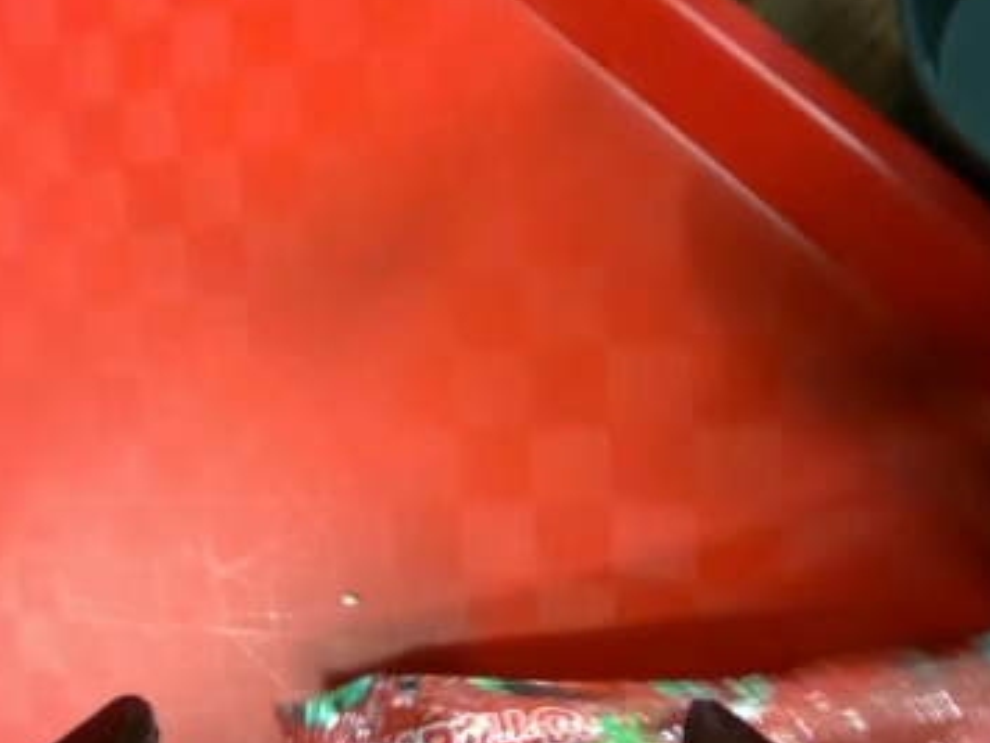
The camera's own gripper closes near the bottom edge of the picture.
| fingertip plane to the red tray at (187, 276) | 9.1 centimeters. |
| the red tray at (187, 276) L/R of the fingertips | Left. |
